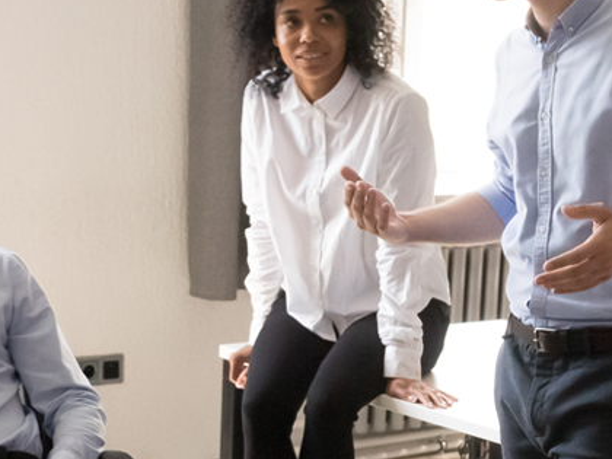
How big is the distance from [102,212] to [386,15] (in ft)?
3.36

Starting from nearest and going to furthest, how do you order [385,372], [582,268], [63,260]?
[582,268] → [385,372] → [63,260]

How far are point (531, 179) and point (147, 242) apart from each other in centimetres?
203

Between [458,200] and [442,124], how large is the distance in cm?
249

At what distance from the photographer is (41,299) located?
2.54 m

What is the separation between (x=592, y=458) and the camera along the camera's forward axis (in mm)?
2050

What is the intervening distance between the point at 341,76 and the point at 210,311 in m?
1.27

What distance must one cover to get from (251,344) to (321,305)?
6.7 inches

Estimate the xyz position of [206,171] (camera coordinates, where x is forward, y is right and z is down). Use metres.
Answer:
(4.02, -0.25, -0.15)

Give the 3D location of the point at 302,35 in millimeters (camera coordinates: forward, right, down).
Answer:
(3044, -7, -373)

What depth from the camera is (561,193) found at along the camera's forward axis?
2.16 meters

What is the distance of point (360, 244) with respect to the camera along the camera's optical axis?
3.00 metres

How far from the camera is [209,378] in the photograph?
425 centimetres

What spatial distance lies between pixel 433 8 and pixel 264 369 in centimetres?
212

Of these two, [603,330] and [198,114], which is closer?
[603,330]

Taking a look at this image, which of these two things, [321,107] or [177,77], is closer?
[321,107]

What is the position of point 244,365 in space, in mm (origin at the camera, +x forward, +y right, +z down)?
(3071, -120, 263)

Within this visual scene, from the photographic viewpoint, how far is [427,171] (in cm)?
307

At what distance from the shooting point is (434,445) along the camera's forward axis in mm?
4798

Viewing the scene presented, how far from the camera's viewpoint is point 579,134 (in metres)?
2.12

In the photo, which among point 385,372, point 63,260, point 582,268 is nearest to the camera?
point 582,268

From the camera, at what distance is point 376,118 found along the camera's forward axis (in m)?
3.02

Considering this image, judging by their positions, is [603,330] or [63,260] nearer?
[603,330]
